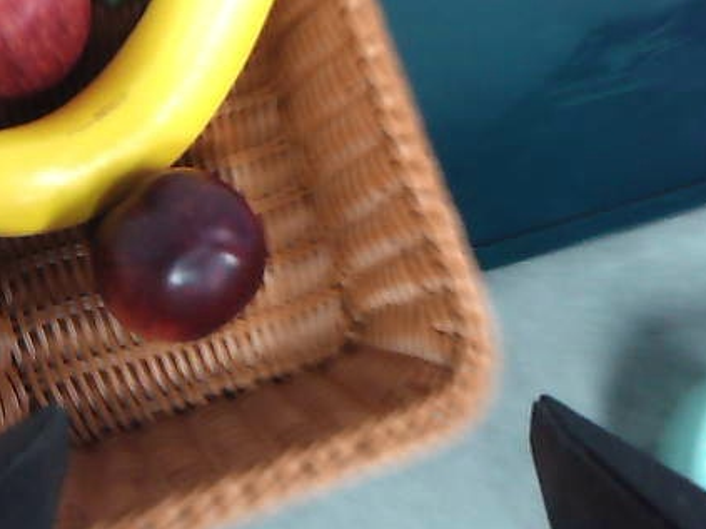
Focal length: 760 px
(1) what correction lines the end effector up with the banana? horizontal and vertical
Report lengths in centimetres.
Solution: 6.5 to the left and 2.6 up
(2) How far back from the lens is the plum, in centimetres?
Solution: 24.4
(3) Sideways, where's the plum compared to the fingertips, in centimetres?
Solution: 4.0 to the left
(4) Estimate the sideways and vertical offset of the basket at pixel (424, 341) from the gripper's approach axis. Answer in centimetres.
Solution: 4.4 to the right and 6.2 down
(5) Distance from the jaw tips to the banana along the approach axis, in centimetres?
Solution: 17.3
